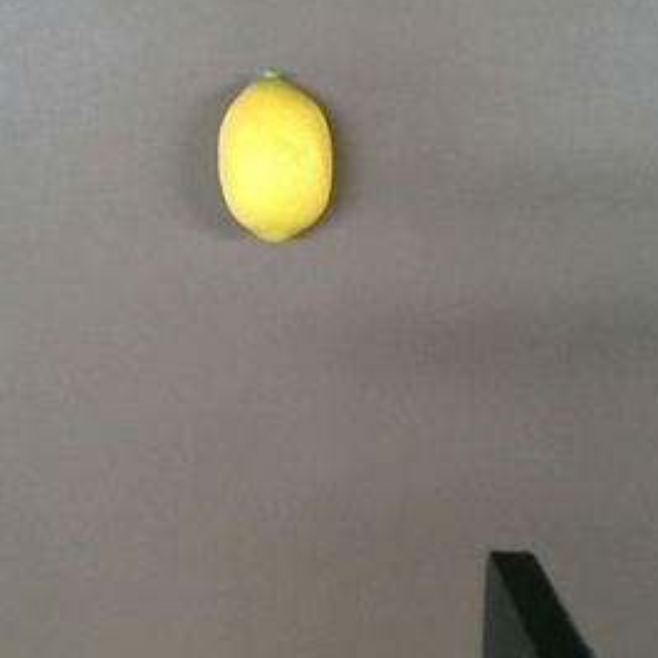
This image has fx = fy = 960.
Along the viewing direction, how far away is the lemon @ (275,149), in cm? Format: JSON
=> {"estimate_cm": 50.3}
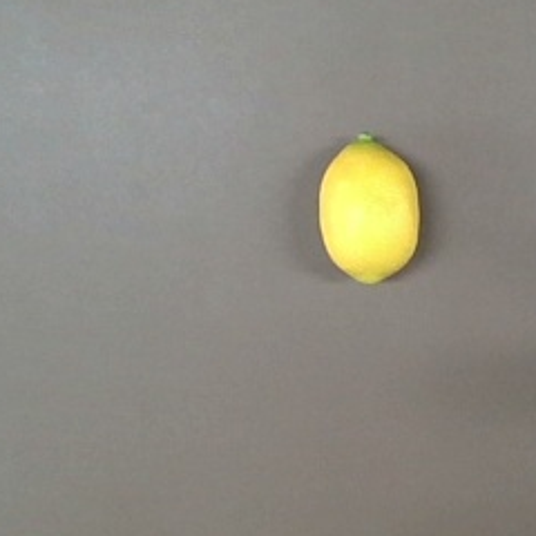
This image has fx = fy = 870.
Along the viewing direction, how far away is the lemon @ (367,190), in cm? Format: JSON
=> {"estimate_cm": 52.0}
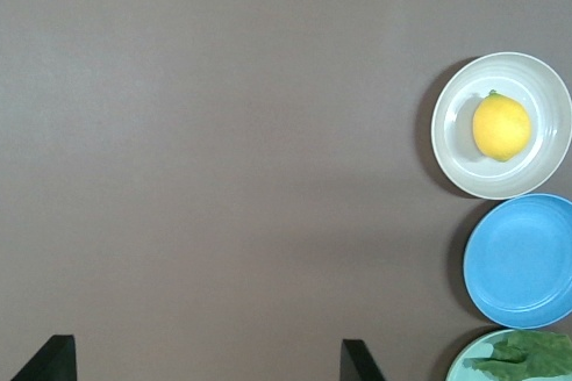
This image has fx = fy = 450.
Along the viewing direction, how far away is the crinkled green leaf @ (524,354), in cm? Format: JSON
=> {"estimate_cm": 66.1}
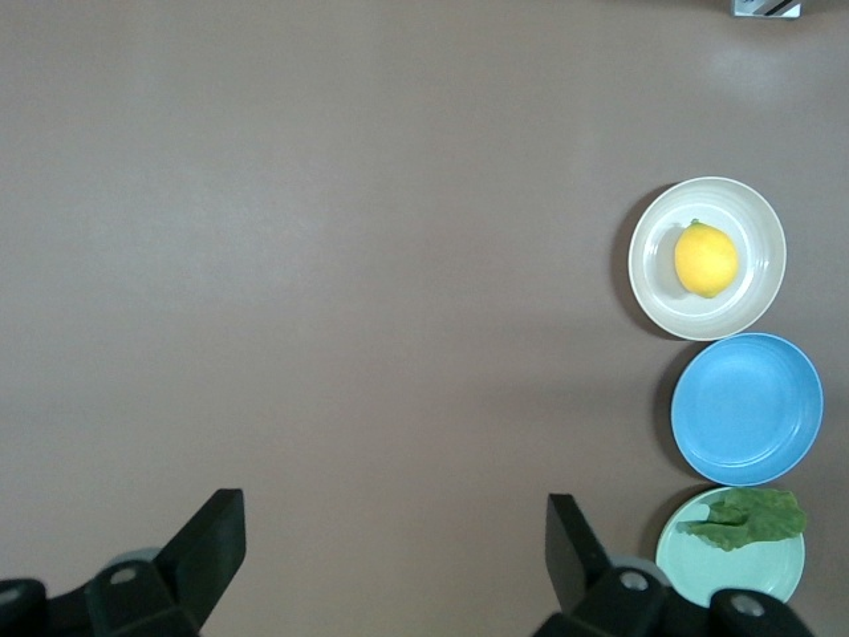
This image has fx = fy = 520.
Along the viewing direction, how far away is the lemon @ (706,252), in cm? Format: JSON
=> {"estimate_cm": 57.4}
